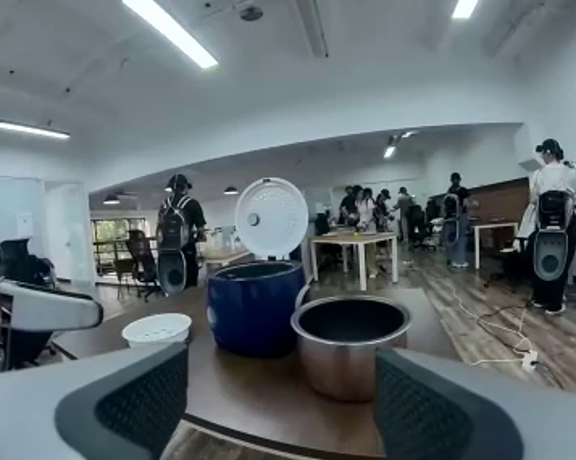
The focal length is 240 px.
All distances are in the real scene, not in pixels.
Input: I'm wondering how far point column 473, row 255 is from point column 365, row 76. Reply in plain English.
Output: I get 11.5 feet.
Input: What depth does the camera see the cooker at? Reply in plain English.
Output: 1.8 feet.
